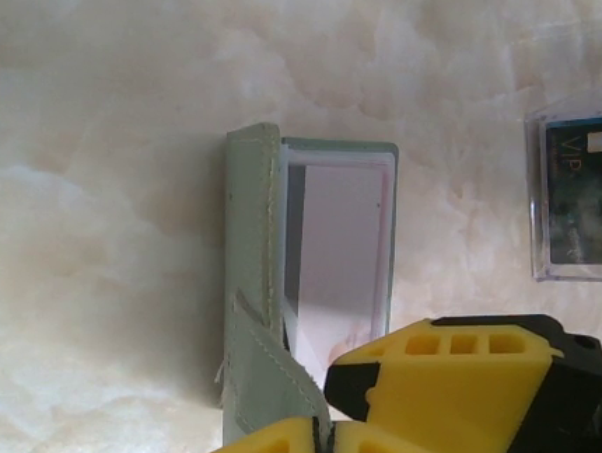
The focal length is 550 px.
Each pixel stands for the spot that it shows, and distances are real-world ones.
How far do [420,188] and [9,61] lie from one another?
17.8 centimetres

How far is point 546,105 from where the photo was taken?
0.33 metres

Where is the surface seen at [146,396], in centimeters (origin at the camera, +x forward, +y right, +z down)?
(18.3, -5.1, 5.7)

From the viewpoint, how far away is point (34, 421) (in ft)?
0.53

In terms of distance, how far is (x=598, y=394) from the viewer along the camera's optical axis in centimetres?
14.2

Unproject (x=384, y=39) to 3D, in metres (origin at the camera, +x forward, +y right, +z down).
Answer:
(0.234, 0.035, -0.078)

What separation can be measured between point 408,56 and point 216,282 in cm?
13.2

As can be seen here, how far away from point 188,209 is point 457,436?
0.363 feet

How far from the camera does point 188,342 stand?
191 millimetres

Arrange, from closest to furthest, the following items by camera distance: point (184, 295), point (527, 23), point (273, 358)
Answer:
point (273, 358) < point (184, 295) < point (527, 23)

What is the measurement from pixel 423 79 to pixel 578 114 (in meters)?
0.12

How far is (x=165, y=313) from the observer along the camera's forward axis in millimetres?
184

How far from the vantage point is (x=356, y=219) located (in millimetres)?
215

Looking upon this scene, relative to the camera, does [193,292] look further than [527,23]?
No

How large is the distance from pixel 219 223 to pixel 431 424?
96mm

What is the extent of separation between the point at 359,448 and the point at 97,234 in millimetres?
116

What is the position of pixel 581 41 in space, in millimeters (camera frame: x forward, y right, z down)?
(347, 179, -118)

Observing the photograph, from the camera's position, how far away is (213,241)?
19.3 centimetres

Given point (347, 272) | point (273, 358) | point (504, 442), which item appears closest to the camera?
point (273, 358)

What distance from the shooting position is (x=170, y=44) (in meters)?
0.17

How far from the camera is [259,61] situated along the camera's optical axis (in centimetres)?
19.6

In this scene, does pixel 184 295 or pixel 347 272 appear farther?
pixel 347 272

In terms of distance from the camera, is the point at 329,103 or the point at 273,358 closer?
the point at 273,358
